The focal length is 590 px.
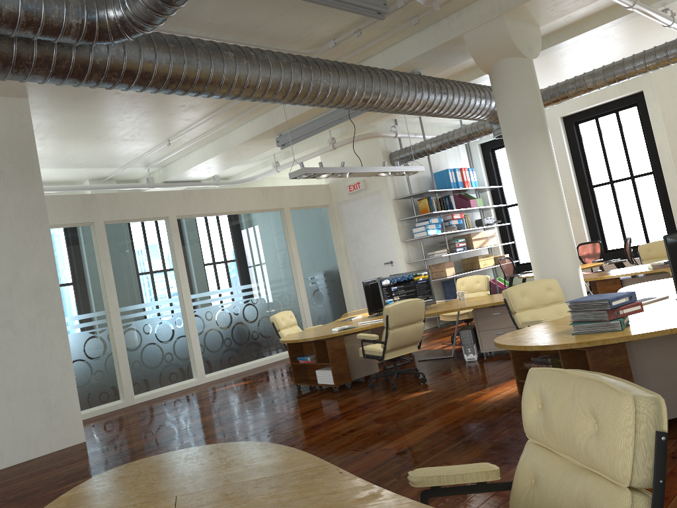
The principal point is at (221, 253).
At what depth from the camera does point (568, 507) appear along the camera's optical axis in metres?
1.80

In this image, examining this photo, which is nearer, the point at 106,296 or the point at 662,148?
the point at 106,296

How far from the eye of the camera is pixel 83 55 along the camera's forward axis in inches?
176

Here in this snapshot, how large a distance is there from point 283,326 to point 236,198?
3.18 metres

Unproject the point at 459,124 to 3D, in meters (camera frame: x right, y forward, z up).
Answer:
(5.69, 14.03, 3.11)

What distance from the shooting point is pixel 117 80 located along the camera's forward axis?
4775 mm

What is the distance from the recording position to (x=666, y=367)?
4.07 metres

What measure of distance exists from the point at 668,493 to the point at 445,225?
32.3 feet

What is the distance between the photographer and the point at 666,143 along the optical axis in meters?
11.5

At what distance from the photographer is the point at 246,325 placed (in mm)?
11290

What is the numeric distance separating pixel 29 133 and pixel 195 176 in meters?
5.74

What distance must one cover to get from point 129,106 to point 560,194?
584 cm

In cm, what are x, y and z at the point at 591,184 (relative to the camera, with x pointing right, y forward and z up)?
(811, 1285, 151)

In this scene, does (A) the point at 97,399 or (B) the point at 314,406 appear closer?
(B) the point at 314,406

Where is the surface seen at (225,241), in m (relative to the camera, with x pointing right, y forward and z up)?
(0.09, 11.33, 0.25)

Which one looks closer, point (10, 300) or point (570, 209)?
point (10, 300)

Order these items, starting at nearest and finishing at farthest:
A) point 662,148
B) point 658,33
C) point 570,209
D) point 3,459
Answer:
1. point 3,459
2. point 658,33
3. point 662,148
4. point 570,209

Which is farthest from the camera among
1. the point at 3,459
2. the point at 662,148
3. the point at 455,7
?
the point at 662,148

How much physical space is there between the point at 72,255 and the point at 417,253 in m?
7.20

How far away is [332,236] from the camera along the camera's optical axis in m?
13.3

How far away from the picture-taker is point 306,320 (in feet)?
40.0

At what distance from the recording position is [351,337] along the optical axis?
774 cm

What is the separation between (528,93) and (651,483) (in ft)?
21.9
